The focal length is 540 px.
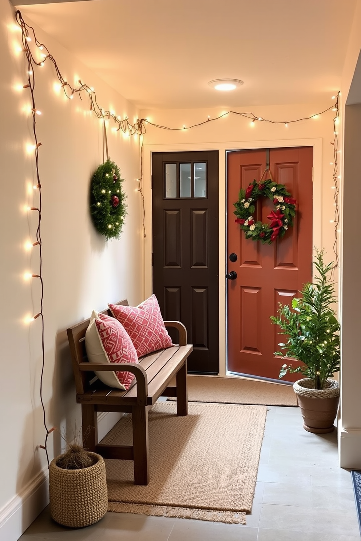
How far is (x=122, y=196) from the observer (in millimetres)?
3697

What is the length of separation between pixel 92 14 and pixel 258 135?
2.24 meters

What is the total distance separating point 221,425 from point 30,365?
1.62 meters

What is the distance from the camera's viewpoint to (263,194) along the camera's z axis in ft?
14.8

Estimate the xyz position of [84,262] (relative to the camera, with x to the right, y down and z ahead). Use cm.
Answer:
(-58, -5, 329)

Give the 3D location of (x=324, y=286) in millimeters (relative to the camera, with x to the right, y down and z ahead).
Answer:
(931, 103, 3520)

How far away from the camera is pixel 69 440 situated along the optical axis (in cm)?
304

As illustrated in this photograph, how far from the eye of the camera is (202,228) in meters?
4.75

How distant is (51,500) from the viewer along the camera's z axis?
8.30ft

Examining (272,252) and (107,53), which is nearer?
(107,53)

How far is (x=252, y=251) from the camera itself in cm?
466

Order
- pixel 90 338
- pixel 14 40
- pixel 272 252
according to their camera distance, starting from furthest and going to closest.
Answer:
pixel 272 252 > pixel 90 338 > pixel 14 40

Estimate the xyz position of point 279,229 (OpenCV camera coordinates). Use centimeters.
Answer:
(82, -33, 448)

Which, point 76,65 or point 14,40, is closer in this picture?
point 14,40

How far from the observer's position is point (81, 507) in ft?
8.15

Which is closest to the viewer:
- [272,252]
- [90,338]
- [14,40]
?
[14,40]

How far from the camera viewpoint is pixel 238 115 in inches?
181

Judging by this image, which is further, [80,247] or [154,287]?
[154,287]

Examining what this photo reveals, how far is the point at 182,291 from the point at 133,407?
2.05 m

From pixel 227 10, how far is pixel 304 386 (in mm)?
2382

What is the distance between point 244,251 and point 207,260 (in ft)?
1.08

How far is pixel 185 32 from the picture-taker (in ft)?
9.21

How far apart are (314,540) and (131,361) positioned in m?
1.31
